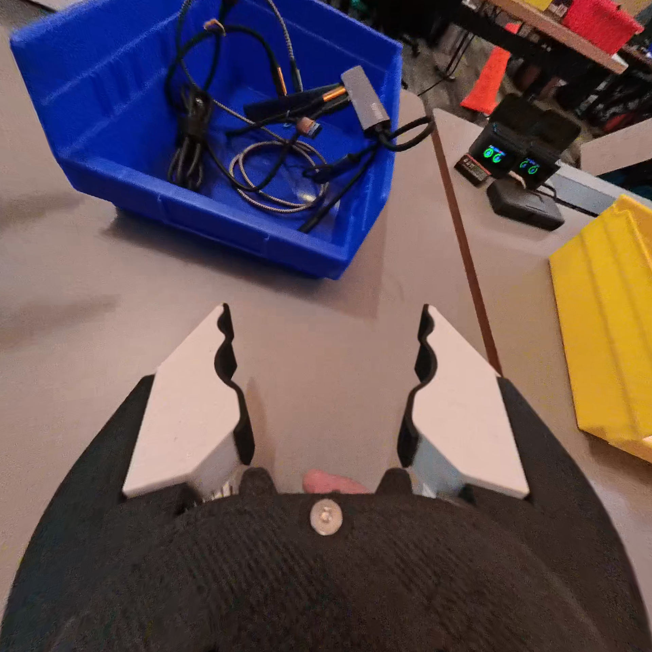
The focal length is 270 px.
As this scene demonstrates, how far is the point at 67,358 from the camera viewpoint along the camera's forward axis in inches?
6.81

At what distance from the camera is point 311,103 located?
258 mm

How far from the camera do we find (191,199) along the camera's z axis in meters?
0.19

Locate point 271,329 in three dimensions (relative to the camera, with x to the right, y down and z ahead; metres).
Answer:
(-0.044, 0.003, 0.224)

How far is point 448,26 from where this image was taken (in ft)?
9.65

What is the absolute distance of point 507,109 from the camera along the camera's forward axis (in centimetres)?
44.5

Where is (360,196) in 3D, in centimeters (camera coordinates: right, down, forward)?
(3.0, -11.0, 23.3)

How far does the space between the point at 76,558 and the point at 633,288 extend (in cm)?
43.4

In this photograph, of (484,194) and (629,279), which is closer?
(629,279)

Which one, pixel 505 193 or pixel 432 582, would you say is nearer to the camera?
pixel 432 582

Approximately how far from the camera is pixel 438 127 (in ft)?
1.65

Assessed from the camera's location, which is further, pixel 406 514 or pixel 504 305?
pixel 504 305

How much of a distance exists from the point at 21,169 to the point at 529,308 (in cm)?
52.9

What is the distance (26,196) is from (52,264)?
68mm

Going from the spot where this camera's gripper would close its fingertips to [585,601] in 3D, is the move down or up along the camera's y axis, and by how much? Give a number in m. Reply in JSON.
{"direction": "down", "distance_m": 0.058}

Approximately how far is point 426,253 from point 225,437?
12.66 inches

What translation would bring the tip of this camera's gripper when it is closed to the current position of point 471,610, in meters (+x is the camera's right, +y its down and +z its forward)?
(0.021, 0.056, -0.113)

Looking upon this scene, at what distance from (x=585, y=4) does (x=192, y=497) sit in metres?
2.15

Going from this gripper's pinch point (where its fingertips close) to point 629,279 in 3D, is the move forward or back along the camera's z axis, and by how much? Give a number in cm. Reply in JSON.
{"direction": "forward", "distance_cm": 13.5}

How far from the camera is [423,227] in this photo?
0.35 meters

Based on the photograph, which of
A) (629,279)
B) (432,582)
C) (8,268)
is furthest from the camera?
(629,279)

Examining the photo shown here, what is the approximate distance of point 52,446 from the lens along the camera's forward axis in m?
0.15

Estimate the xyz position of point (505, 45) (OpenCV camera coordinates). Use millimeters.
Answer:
(840, -1312, 1280)

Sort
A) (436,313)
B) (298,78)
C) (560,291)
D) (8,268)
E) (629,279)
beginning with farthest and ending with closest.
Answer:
(560,291) > (629,279) > (298,78) > (8,268) > (436,313)

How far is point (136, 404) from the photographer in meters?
0.07

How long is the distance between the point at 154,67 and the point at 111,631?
343 mm

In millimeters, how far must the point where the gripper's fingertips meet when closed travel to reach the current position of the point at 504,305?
284
